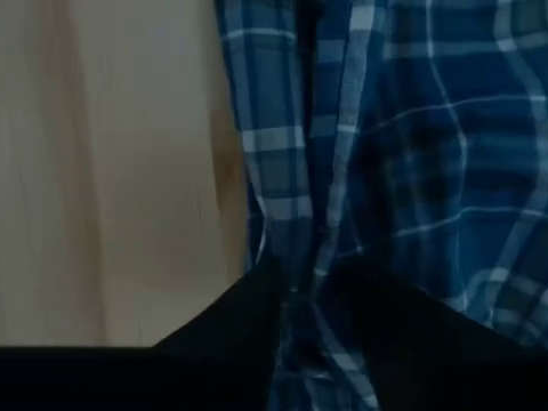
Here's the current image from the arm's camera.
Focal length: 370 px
Operator: Which is farther from the spot the photo was taken from, pixel 103,71 or pixel 430,317?
Robot: pixel 103,71
Operator: Depth reading at pixel 77,85 (cm)?
Robot: around 12.8 centimeters
Operator: Could you work out the distance between pixel 430,317 and pixel 103,71 (cm)?
Robot: around 12.7 centimeters
